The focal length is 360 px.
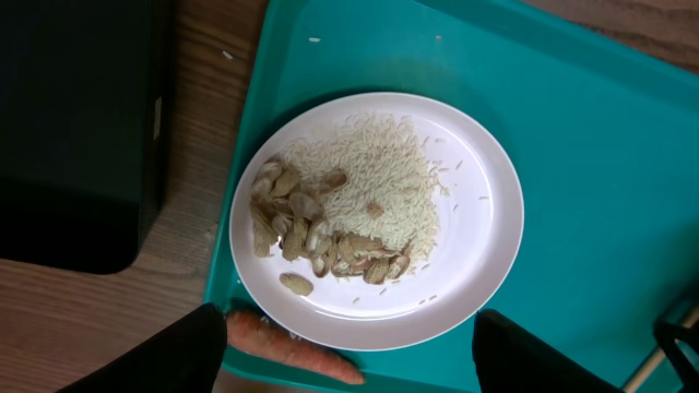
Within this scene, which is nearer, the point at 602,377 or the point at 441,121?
the point at 441,121

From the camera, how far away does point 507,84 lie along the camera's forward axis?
0.695 ft

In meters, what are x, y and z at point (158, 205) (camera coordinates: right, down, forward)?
(-0.123, 0.005, 0.227)

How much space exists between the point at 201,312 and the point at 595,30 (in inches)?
9.73

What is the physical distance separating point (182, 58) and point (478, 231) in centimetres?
21.5

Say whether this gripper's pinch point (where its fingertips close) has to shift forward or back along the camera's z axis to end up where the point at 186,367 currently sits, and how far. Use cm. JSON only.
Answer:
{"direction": "back", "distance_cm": 2.0}

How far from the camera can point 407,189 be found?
22.2cm

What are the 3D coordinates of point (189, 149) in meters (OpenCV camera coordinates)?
(-0.100, -0.030, 0.220)

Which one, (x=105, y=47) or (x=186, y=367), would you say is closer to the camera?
(x=186, y=367)

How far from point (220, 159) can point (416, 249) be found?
14.2 centimetres

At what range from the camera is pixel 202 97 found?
0.682 feet

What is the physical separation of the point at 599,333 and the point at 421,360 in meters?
0.153

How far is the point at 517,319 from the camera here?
0.287 m

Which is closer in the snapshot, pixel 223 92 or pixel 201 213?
pixel 223 92

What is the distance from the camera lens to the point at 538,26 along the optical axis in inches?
7.50

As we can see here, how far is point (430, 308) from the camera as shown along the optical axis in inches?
10.53

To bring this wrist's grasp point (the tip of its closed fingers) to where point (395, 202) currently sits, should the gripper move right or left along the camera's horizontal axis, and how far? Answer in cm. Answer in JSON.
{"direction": "right", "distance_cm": 2.9}

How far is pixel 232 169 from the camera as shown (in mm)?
212

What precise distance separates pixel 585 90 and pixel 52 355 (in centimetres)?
43.2

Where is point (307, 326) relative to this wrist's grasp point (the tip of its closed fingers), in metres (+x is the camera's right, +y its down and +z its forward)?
(-0.031, 0.061, 0.165)

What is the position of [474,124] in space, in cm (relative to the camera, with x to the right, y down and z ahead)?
(7.1, -4.2, 20.4)

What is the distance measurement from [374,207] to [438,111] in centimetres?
6.8

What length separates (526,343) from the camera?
0.237ft

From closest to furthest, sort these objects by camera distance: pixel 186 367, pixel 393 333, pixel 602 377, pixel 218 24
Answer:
pixel 186 367 → pixel 218 24 → pixel 393 333 → pixel 602 377

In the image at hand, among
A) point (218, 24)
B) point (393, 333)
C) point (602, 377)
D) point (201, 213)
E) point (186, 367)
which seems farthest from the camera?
point (602, 377)

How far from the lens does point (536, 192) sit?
0.792ft

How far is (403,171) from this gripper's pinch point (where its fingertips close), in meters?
0.138
